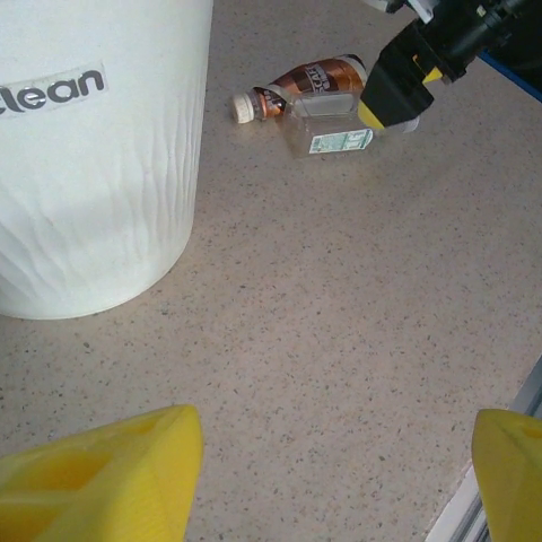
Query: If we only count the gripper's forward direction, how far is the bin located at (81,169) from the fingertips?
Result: About 15.5 centimetres, forward only.
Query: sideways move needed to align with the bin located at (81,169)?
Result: 13.3 centimetres left, roughly.
